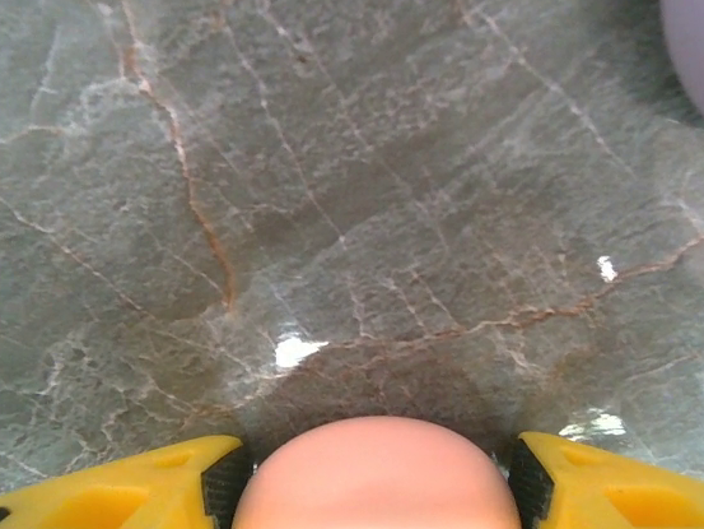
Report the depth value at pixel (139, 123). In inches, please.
2.5 inches

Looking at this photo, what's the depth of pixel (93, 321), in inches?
3.1 inches

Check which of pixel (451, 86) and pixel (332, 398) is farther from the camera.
pixel (332, 398)

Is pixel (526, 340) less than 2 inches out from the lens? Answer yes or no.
no

